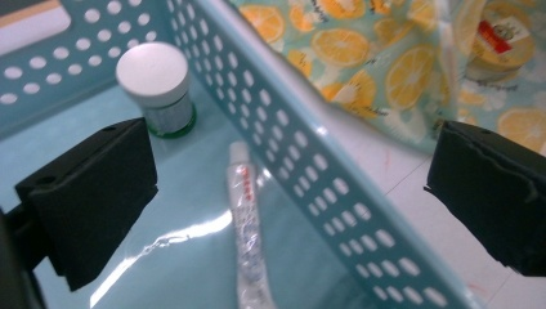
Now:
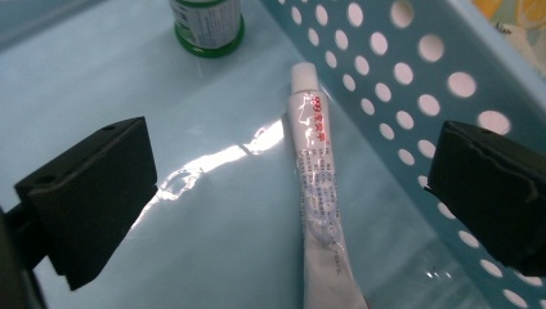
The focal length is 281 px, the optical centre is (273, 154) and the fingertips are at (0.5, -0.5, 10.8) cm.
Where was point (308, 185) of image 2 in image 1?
[238, 235]
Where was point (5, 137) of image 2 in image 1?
out of view
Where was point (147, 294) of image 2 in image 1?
out of view
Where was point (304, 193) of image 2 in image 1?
[236, 242]
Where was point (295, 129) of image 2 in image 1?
[230, 192]
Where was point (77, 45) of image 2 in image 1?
[64, 132]
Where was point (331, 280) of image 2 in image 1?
out of view
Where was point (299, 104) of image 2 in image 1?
[233, 173]
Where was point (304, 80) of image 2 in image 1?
[238, 155]
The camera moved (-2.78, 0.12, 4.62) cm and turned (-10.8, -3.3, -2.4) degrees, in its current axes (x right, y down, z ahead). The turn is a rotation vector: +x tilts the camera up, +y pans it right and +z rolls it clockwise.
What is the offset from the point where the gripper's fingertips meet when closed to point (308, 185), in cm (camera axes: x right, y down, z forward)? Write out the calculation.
In image 1: (238, 235)
Lens distortion: small
With the camera's turn undone = (238, 235) rotated by (10.8, 3.3, 2.4) degrees = (253, 179)
Parallax in x = 253 - 308 = -55 px
Pixels from centre = 253 - 273 = -20 px
Depth = (focal length × move right - pixels from centre × move ahead) / parallax = (281 × (-2.78) - (-20) × 4.62) / (-55) = (-781.18 - (-92.4)) / (-55) = -688.78 / (-55) = 12.5 cm
Right of the camera = (x - centre x) × depth / focal length = (308 - 273) × 12.5 / 281 = 1.6 cm
Down from the camera = (y - centre y) × depth / focal length = (185 - 154) × 12.5 / 281 = 1.4 cm
Offset = (right, down, depth) - fingertips = (1.6, 1.4, 12.5) - (0.5, -0.5, 10.8) = (1.1, 1.9, 1.7) cm
Between the fingers? no
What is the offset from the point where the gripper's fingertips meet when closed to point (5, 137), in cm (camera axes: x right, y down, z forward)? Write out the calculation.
In image 1: out of view, so can't triangulate
Estimated depth ≈ 14.5 cm
Right of the camera ≈ -14.0 cm
Down from the camera ≈ -0.9 cm
Offset = (right, down, depth) - fingertips = (-14.0, -0.9, 14.5) - (0.5, -0.5, 10.8) = (-14.5, -0.4, 3.7) cm
Between the fingers? no
